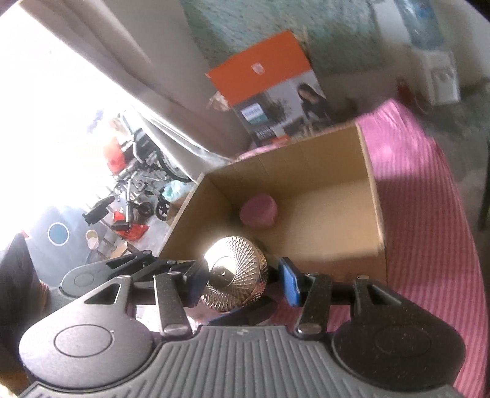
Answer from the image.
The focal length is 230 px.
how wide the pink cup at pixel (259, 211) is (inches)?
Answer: 2.8 inches
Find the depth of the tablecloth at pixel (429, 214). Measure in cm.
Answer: 23.6 centimetres
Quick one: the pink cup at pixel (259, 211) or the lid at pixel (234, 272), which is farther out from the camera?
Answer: the pink cup
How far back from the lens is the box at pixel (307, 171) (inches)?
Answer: 14.5 inches
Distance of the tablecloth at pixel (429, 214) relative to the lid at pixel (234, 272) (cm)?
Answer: 28.2 centimetres
